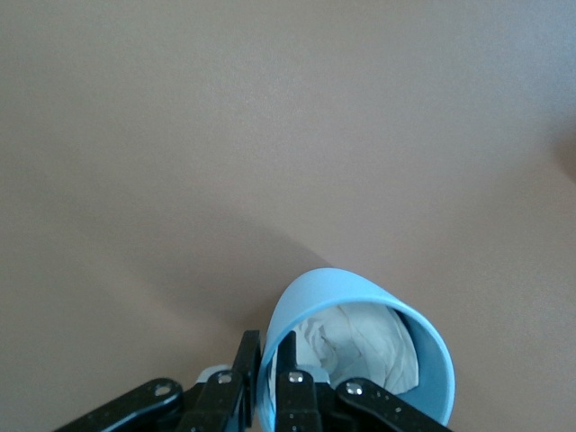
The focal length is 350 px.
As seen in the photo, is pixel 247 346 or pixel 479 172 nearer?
pixel 247 346

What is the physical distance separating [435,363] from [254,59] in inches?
8.39

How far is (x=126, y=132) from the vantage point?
23.6cm

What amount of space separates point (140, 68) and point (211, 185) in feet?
0.301

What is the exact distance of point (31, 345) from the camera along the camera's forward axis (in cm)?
24.4

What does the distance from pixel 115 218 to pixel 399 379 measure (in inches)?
8.10

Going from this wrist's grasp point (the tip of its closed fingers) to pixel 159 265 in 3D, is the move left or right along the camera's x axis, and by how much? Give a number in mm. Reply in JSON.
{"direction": "left", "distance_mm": 81}

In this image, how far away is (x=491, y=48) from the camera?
237mm

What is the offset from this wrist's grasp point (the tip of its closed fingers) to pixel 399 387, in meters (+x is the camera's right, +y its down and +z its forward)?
(0.067, 0.026, 0.018)

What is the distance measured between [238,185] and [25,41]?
0.170 metres

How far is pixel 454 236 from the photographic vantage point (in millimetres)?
244

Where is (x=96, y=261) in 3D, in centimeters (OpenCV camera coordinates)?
(-13.5, 2.9, 24.1)

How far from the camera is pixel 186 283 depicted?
243 mm

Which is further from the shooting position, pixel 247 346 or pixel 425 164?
pixel 425 164

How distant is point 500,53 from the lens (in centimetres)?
23.7

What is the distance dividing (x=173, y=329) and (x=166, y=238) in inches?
2.54

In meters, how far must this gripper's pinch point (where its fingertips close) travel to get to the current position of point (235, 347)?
0.091

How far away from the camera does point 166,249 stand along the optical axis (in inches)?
9.50

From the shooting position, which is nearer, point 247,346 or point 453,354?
point 247,346

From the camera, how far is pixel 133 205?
23.9 cm

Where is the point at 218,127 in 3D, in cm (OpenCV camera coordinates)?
(-4.9, -6.3, 23.7)

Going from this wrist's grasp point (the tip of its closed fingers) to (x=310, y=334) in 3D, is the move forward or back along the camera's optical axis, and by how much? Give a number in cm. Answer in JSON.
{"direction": "forward", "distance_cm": 3.3}

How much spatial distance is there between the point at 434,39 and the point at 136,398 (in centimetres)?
26.4

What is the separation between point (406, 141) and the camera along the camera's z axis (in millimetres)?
239

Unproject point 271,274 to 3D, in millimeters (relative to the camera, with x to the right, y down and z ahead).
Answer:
(-14, 38, 243)
